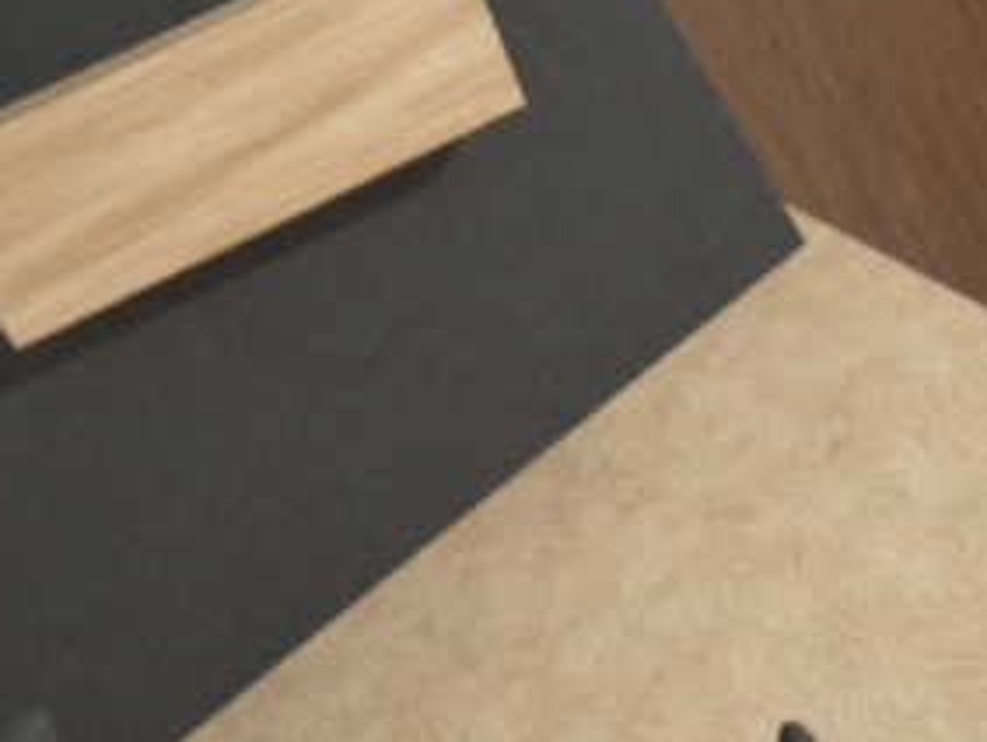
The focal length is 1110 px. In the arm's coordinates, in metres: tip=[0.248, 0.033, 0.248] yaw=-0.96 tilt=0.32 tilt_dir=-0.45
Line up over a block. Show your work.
Block: pixel (215, 131)
Where the gripper would land: (260, 152)
Offset right in the image ≈ -0.012 m
Offset up in the image ≈ 0.006 m
Image right, in the arm's axes = (cos(yaw), sin(yaw)) = (cos(-0.96), sin(-0.96)) = (0.574, -0.819)
Image up, in the arm's axes = (-sin(yaw), cos(yaw)) = (0.819, 0.574)
Move = offset right · image right + offset up · image up = -0.012 · (0.574, -0.819) + 0.006 · (0.819, 0.574) = (-0.002, 0.013) m
New position = tip + move = (0.248, 0.033) + (-0.002, 0.013) = (0.246, 0.046) m
Length of the move = √((-0.002)² + 0.013²) = 0.013 m
Lined up to begin with (within 0.02 m)? 0.013 < 0.02, so yes
